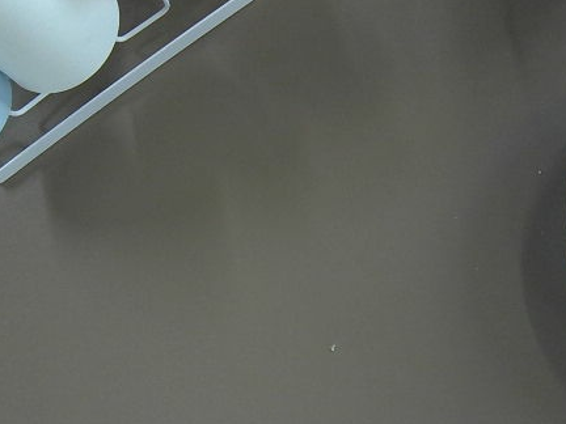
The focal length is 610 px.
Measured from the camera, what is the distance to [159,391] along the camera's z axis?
1.294 ft

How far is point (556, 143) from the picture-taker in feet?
1.257

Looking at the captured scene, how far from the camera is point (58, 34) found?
12.36 inches

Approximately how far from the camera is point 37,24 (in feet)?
0.996

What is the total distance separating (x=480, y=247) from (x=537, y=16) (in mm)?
156

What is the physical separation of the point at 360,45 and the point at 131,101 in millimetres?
160

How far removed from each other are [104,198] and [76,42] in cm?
12.5

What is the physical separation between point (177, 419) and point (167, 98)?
0.214 metres

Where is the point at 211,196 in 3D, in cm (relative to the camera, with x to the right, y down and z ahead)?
(-4.7, -1.0, 41.0)

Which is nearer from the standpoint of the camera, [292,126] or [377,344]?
[377,344]

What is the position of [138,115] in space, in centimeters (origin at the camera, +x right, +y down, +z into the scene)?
(-9.9, -6.5, 42.7)

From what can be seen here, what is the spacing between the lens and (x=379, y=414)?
1.219 feet

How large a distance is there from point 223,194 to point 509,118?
0.192 meters

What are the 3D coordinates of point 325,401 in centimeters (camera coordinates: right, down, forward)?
(2.7, 12.0, 37.8)

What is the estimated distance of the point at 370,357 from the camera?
378 mm

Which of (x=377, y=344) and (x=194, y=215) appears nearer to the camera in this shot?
(x=377, y=344)

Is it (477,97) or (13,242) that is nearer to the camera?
(477,97)

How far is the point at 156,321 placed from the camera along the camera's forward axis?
15.83 inches

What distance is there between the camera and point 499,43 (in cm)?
39.8

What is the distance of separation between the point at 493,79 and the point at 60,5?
25.9 cm

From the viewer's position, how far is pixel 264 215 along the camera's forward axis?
1.322 feet
